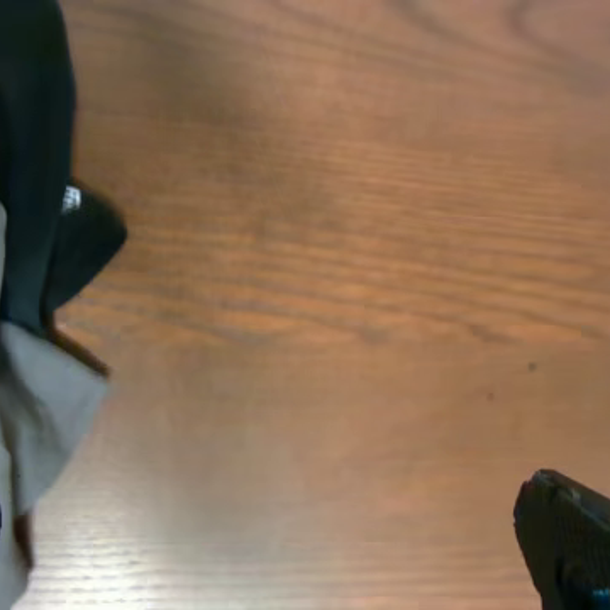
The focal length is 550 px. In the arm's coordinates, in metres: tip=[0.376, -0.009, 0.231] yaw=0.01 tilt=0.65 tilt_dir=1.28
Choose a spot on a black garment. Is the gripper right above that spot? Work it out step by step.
Black garment: at (61, 246)
Spot straight below the gripper: (167, 426)
Gap right in the image ≈ -0.064 m
Gap up in the image ≈ 0.101 m
Image right, in the arm's axes = (cos(yaw), sin(yaw)) = (cos(0.01), sin(0.01)) = (1.000, 0.010)
Image up, in the arm's axes = (-sin(yaw), cos(yaw)) = (-0.010, 1.000)
Move = gap right * image right + gap up * image up = -0.064 * (1.000, 0.010) + 0.101 * (-0.010, 1.000) = (-0.065, 0.100) m
Target = tip + move = (0.376, -0.009) + (-0.065, 0.100) = (0.311, 0.091) m
Length of the move = sqrt((-0.065)^2 + 0.100^2) = 0.119 m
Lined up (within 0.02 m)? 0.119 >= 0.02, so no
